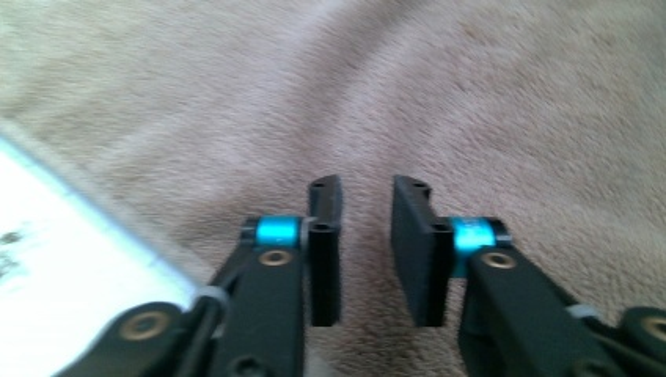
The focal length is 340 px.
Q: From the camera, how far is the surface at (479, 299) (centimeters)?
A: Looks like 6.4 cm.
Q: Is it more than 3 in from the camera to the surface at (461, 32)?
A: Yes
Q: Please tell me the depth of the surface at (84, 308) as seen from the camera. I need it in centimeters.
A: Looks like 10.9 cm.
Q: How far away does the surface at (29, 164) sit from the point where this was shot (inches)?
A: Close to 5.3 in.
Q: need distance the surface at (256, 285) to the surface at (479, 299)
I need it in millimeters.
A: approx 42 mm
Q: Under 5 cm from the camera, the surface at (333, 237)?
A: No
